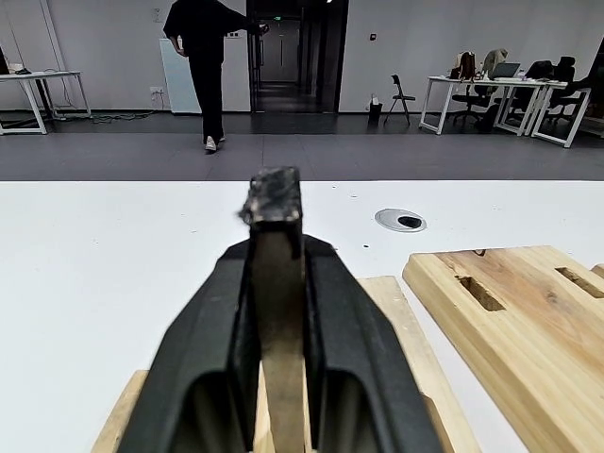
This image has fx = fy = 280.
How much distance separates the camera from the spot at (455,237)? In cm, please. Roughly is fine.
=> 32 centimetres
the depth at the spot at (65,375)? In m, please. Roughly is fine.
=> 0.17 metres
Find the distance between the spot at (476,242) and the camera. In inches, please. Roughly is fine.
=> 12 inches
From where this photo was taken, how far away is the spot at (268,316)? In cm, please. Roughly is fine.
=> 7 centimetres
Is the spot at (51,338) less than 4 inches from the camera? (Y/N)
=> N
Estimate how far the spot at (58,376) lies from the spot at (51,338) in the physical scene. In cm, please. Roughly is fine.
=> 4 centimetres
